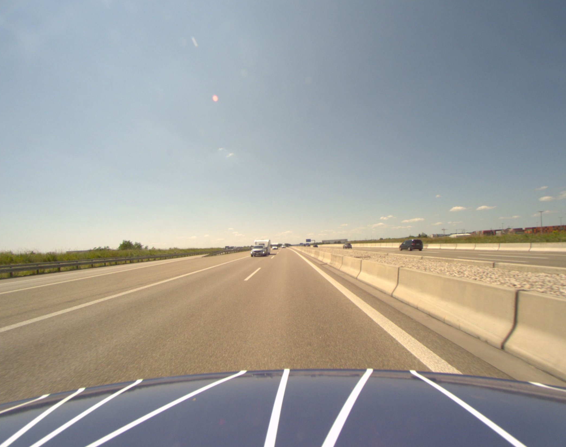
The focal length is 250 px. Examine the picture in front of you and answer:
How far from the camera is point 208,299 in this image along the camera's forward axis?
25.2 feet

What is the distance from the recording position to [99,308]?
6.80 meters

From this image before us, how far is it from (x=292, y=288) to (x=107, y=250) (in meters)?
34.3

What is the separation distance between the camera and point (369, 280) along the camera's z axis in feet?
28.9

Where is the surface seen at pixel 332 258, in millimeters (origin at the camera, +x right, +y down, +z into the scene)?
(3431, 2443, 16815)

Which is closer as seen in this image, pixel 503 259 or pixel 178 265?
pixel 503 259

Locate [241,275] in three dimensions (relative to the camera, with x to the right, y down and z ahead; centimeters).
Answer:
(-227, 289, 1329)

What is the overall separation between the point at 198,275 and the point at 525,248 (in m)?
30.8

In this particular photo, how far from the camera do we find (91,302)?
7.64 meters

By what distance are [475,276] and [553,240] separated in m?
29.4

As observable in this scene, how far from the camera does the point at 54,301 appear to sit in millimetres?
7962

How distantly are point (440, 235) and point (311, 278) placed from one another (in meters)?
42.5

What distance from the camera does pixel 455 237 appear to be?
39584 mm

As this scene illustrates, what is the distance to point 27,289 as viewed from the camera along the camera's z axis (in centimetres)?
1067

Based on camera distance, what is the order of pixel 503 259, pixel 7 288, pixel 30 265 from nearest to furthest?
pixel 7 288, pixel 503 259, pixel 30 265

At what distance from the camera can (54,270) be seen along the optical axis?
21.2 metres

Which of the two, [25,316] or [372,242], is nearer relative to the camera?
[25,316]

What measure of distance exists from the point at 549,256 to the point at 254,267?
23312 mm

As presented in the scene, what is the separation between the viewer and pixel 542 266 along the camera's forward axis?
12.5 metres

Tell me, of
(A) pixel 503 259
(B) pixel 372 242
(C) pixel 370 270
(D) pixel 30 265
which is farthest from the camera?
(B) pixel 372 242

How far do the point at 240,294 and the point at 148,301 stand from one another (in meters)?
2.85

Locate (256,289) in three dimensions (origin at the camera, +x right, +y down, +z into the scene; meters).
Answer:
(-1.00, 2.52, 9.19)

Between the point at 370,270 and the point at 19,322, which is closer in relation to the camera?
the point at 19,322
